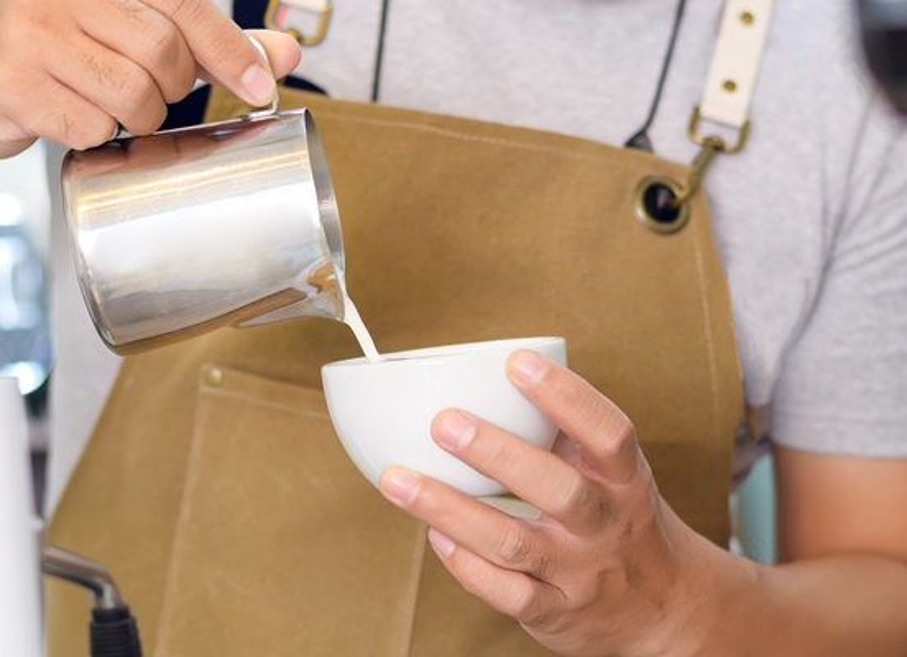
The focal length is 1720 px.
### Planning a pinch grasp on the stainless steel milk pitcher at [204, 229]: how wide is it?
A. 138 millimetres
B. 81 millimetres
B

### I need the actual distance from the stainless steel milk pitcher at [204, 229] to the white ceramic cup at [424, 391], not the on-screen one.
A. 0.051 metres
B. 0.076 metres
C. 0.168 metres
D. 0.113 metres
D

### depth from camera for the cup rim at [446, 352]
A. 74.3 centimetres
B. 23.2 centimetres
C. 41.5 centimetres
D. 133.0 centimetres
A

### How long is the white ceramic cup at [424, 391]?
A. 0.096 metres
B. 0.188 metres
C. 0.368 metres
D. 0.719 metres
A

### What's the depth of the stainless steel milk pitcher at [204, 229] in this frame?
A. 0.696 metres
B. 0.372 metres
A

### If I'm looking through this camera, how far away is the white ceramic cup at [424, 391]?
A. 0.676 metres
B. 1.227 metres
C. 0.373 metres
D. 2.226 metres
A

